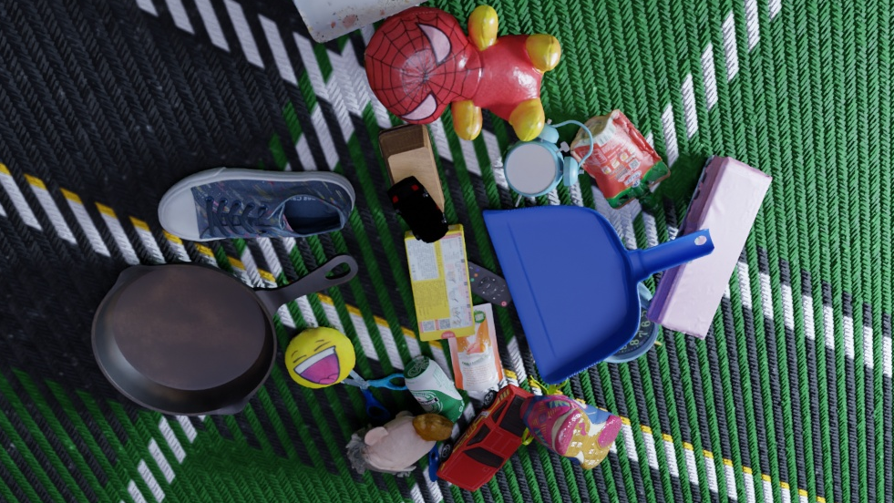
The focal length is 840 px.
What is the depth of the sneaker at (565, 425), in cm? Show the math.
Opposite edges: (523, 404), (612, 447)
Real size across the view ≈ 14.0 cm
Apparent size = √((612 − 523)² + (447 − 404)²) = 99 px
Distance from the camera = focal length × real size / apparent size = 840 × 14.0 / 99 = 118.8 cm
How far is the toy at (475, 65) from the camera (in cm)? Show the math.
Opposite edges: (364, 63), (559, 63)
Real size across the view ≈ 21.7 cm
Apparent size = 559 − 364 = 195 px
Distance from the camera = focal length × real size / apparent size = 840 × 21.7 / 195 = 93.5 cm
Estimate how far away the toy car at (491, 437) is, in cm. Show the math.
Opposite edges: (530, 392), (450, 484)
Real size across the view ≈ 17.8 cm
Apparent size = √((530 − 450)² + (484 − 392)²) = 122 px
Distance from the camera = focal length × real size / apparent size = 840 × 17.8 / 122 = 122.6 cm
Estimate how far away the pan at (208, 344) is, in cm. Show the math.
Opposite edges: (112, 286), (355, 276)
Real size across the view ≈ 31.3 cm
Apparent size = √((355 − 112)² + (286 − 276)²) = 243 px
Distance from the camera = focal length × real size / apparent size = 840 × 31.3 / 243 = 108.2 cm
